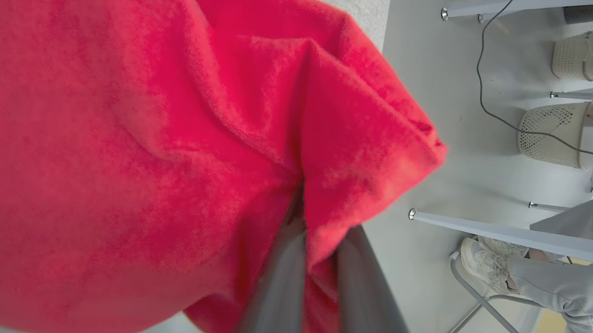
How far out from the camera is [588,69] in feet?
4.25

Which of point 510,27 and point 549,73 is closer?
point 510,27

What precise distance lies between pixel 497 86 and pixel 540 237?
0.79m

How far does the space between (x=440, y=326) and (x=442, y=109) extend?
983 millimetres

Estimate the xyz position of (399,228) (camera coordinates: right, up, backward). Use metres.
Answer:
(0.374, -0.225, -0.940)

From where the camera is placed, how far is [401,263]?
97.3cm

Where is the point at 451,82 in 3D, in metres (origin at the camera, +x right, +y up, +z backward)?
(0.581, 0.316, -0.935)

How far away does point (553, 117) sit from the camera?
112.2 centimetres

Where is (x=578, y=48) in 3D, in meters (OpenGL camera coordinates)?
(1.601, 0.672, -1.310)

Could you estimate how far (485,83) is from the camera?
1043 mm

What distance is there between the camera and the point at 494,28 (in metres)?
1.04

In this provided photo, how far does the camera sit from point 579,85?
4.844 feet

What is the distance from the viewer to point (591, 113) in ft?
3.24

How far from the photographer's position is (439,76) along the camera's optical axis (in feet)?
2.92

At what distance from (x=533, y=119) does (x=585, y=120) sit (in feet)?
0.71

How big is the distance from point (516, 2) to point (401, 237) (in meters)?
0.82

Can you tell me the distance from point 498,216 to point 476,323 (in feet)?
1.84

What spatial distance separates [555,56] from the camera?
1.40 m

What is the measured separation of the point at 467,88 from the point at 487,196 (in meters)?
0.55
